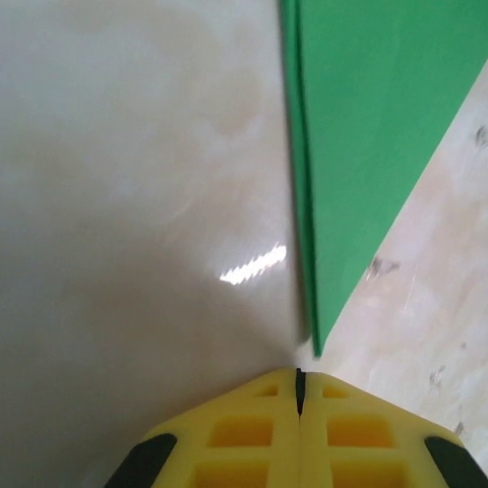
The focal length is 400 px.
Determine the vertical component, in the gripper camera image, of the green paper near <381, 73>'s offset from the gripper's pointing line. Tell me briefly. Target offset 68 mm up.
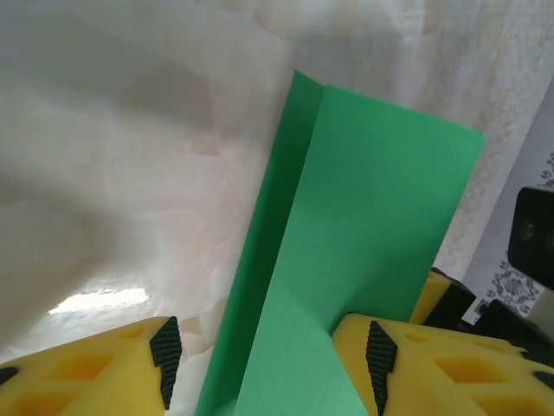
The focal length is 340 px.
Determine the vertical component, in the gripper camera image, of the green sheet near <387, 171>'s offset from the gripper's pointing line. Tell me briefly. Target offset 30 mm up.
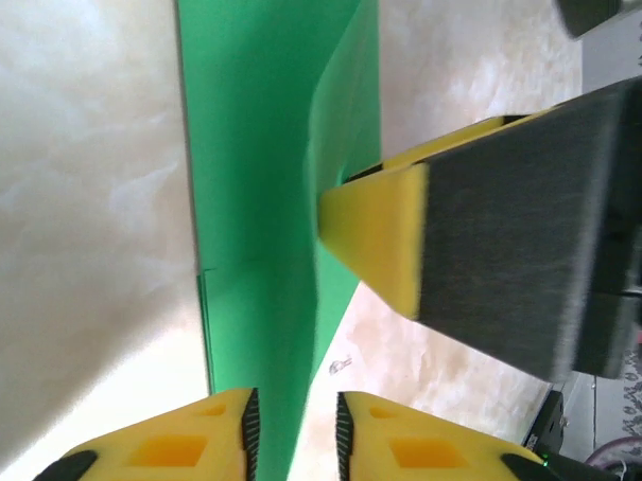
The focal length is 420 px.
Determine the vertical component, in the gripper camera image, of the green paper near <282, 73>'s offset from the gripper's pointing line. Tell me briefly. Target offset 66 mm up.
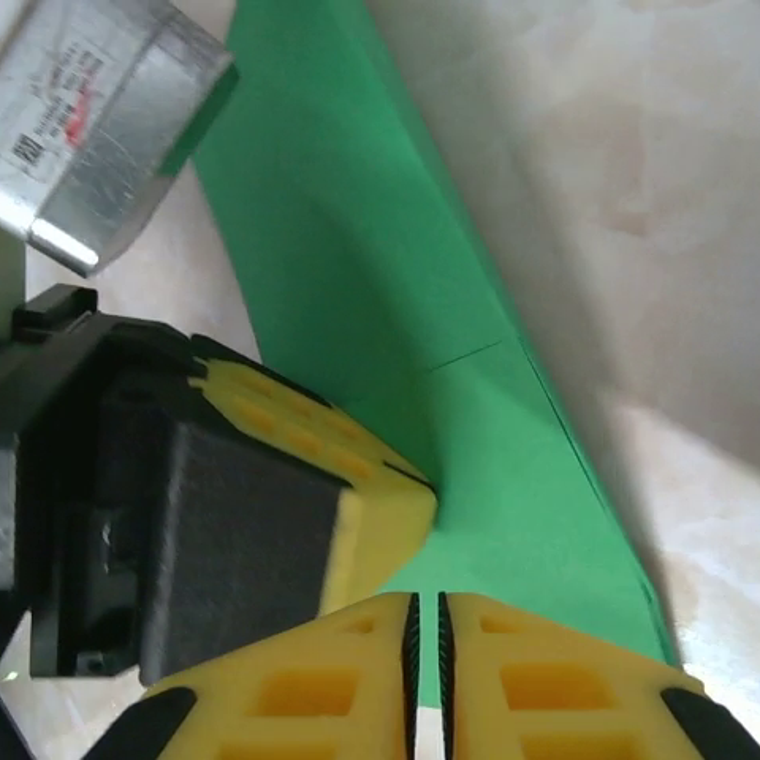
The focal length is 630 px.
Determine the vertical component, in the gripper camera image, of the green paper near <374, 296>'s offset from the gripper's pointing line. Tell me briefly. Target offset 22 mm up.
